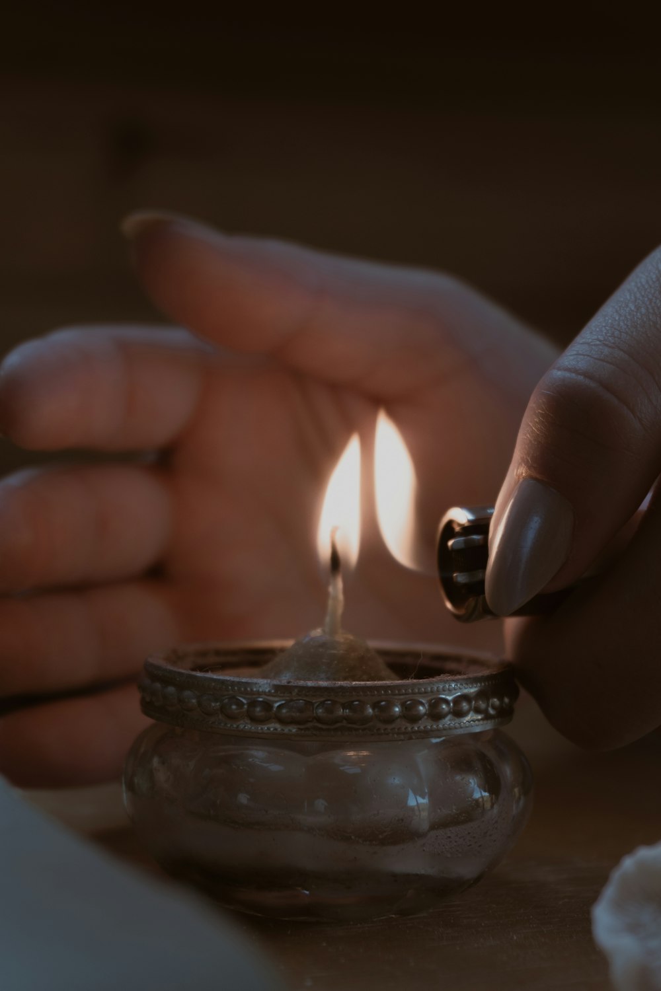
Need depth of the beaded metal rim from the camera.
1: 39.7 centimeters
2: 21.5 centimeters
2
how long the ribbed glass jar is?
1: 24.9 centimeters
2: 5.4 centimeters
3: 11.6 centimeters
2
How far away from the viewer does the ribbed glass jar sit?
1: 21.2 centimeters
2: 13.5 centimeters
1
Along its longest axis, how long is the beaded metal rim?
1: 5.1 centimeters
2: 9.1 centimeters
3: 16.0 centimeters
1
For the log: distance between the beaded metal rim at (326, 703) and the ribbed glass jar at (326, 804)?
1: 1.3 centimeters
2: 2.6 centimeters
1
